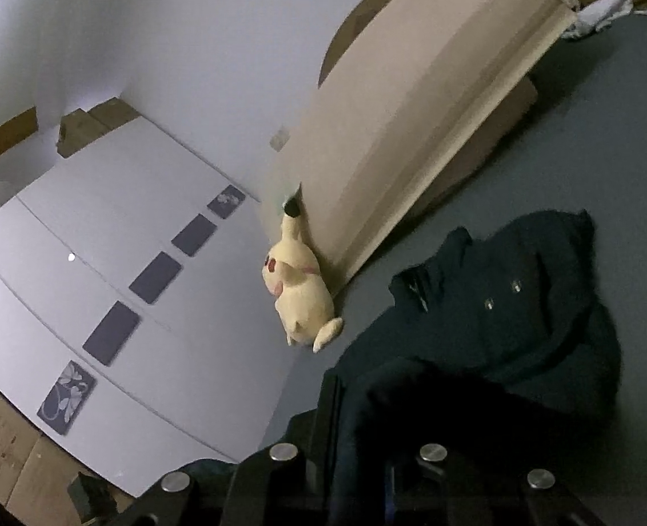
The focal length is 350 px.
between the surface at column 171, row 284 and the surface at column 159, row 409 which is further from camera
A. the surface at column 159, row 409
B. the surface at column 171, row 284
B
between the surface at column 440, row 16 and the surface at column 209, row 353 which is further from camera
A. the surface at column 209, row 353
B. the surface at column 440, row 16
A
between the surface at column 524, row 40 and the surface at column 276, row 30 which is further from camera
A. the surface at column 276, row 30
B. the surface at column 524, row 40
A
camera to the surface at column 288, row 22 distance pls
A. 77 centimetres
B. 336 centimetres
C. 160 centimetres
D. 703 centimetres
C
distance the surface at column 288, row 22 and the surface at column 159, row 409
A. 566 centimetres
B. 213 centimetres
C. 347 centimetres
B
